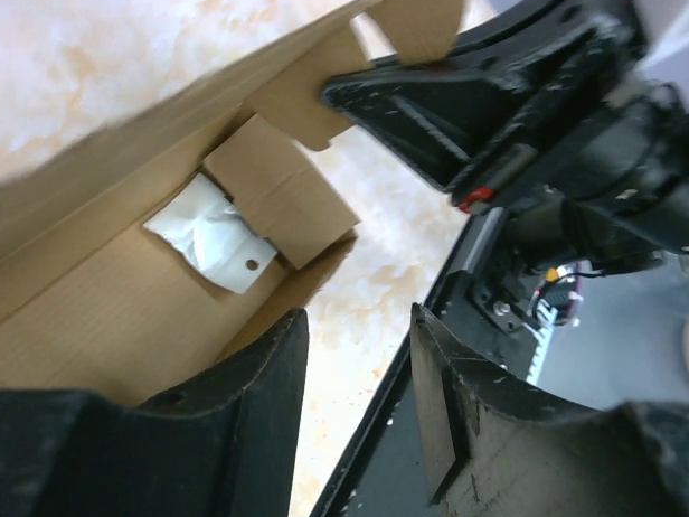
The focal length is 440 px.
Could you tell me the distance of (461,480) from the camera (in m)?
0.075

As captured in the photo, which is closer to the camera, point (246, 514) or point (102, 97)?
point (246, 514)

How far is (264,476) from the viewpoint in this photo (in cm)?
8.5

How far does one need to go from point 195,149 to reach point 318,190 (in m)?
0.072

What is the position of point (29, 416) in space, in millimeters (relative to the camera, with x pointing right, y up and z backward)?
(-24, -12, -34)

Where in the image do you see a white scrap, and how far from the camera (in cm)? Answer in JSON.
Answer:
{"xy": [215, 233], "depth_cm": 26.1}

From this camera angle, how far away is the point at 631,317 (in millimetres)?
535

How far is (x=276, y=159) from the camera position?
256mm

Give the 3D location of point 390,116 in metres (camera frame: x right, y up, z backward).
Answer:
(0.022, 0.068, -0.210)

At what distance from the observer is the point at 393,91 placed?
200 mm

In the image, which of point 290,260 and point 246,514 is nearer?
point 246,514

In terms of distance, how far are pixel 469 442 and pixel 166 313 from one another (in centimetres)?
21.4

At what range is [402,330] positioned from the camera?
0.340 meters

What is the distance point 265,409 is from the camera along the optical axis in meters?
0.086

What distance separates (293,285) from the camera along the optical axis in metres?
0.273

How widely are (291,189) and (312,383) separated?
0.416 ft

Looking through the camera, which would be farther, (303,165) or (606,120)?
(303,165)

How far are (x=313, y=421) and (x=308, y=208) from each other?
0.137 metres
